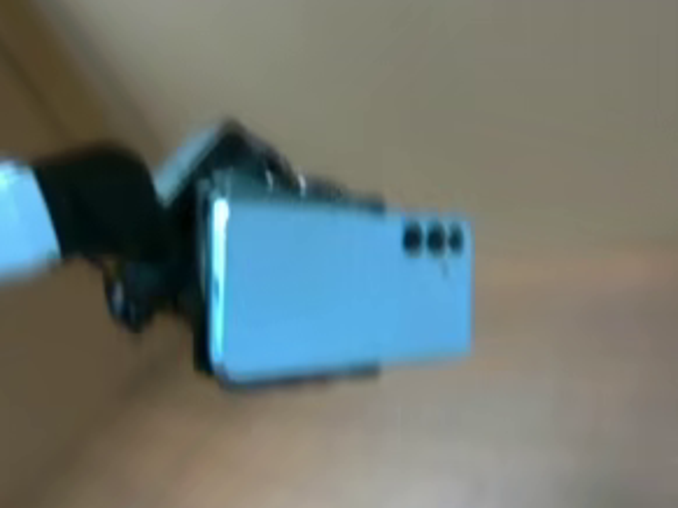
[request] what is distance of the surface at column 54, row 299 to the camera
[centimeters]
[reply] 99.7 cm
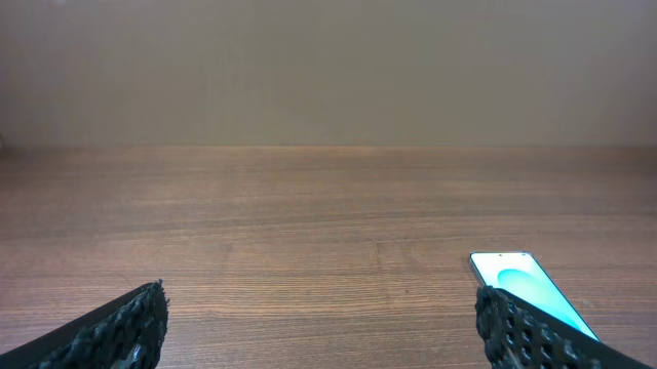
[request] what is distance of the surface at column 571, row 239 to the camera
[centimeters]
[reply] 40.1 cm
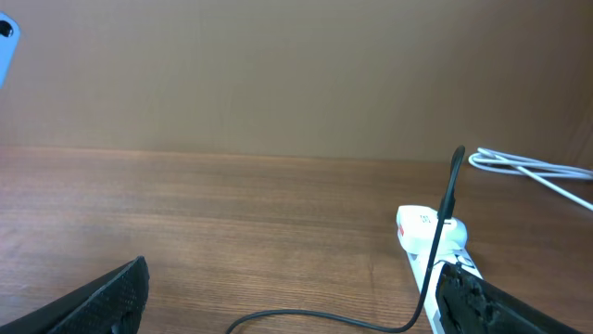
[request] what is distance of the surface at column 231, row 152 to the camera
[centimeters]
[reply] 64.9 cm
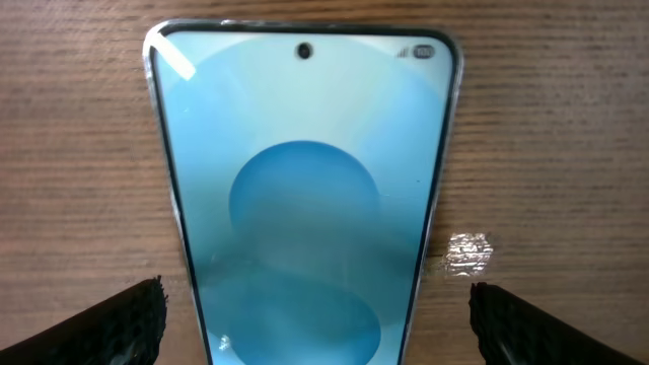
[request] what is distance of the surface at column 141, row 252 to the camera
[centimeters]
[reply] 10.4 cm
